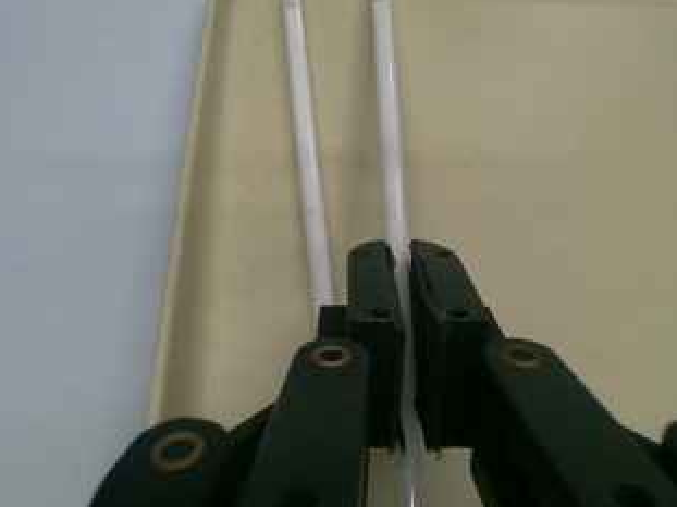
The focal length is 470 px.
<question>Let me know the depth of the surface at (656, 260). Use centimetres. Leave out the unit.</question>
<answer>14.2</answer>
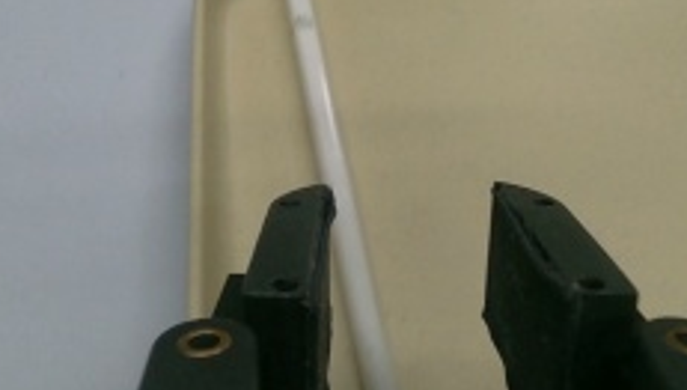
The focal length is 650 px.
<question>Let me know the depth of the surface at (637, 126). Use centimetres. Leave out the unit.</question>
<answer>18.2</answer>
